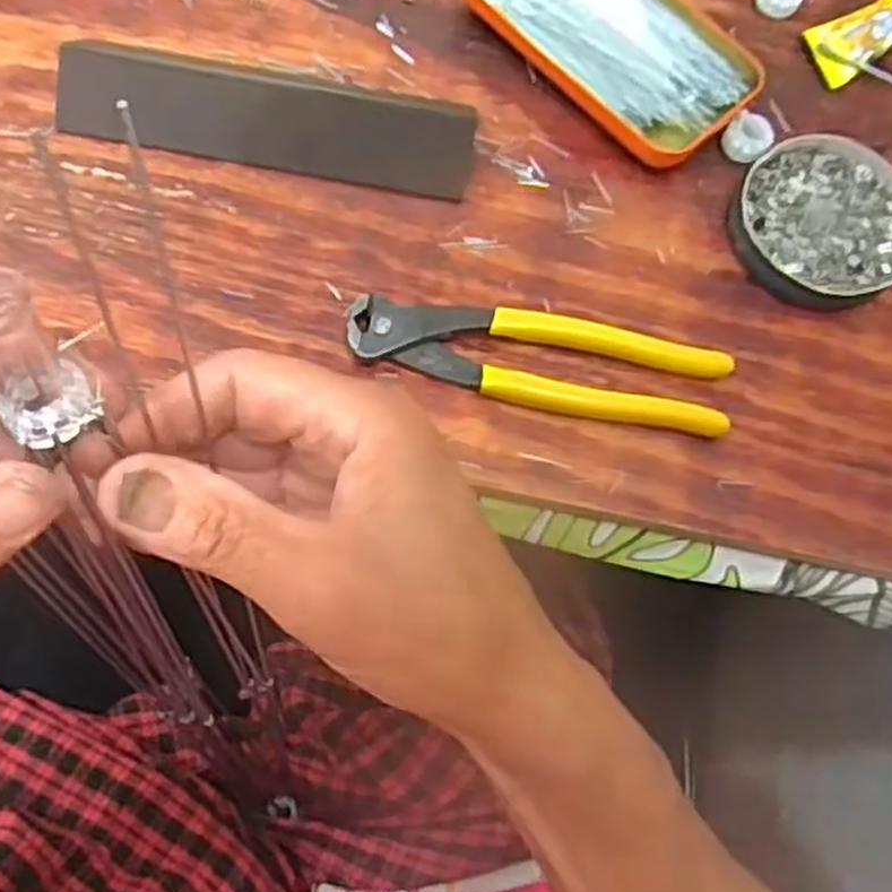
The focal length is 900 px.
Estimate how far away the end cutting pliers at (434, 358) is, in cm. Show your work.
Edge pixels: (346, 339), (726, 415)
Real size parallel to the image plane ≈ 17.0 cm
Size in the image = √((726 - 346)² + (415 - 339)²) = 388 px
Depth = focal length · real size / size in the image = 900 · 17.0 / 388 = 39.4 cm
